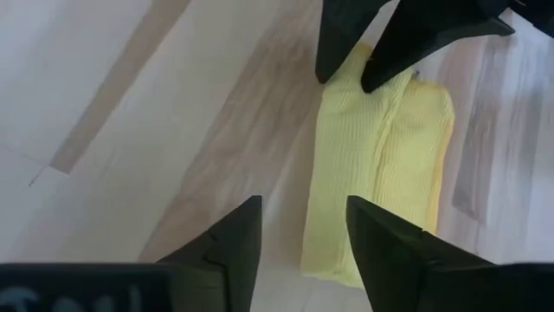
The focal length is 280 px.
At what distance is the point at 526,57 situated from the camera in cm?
28.5

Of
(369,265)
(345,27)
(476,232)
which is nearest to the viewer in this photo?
(369,265)

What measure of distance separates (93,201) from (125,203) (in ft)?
0.043

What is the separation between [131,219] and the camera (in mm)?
128

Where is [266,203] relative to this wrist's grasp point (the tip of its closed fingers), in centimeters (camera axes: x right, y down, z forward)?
(-1.7, 0.6, 4.4)

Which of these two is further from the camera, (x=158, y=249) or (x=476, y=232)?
(x=476, y=232)

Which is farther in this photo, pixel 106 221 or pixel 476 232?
pixel 476 232

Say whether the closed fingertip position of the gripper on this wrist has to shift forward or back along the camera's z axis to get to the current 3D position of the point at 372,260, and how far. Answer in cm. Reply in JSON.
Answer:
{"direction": "back", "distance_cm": 2.6}

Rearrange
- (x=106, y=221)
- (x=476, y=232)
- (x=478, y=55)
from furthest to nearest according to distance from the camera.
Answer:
(x=478, y=55) → (x=476, y=232) → (x=106, y=221)

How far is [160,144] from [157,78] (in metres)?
0.035

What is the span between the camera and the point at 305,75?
17.8 centimetres

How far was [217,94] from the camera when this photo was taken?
6.06 inches

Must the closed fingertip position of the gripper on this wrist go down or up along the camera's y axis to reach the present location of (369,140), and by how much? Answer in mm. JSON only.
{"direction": "up", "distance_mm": 29}

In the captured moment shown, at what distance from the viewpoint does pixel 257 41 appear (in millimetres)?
169

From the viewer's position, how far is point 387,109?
190mm

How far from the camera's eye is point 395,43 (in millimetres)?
177

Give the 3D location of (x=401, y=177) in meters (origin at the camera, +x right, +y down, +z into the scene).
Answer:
(0.083, 0.013, 0.189)

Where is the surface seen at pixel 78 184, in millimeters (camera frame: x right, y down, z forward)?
(-88, 12, 123)

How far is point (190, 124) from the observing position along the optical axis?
14.5 centimetres

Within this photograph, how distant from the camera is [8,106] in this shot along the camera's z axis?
118mm

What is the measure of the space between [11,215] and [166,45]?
102 mm

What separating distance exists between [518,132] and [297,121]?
22.9 cm

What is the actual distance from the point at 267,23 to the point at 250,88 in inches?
1.82

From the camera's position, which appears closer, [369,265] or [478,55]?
[369,265]

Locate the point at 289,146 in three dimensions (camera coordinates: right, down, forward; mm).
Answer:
(7, -7, 164)

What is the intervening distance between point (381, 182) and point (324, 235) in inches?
2.22

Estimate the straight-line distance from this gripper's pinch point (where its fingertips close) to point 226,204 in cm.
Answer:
5.2
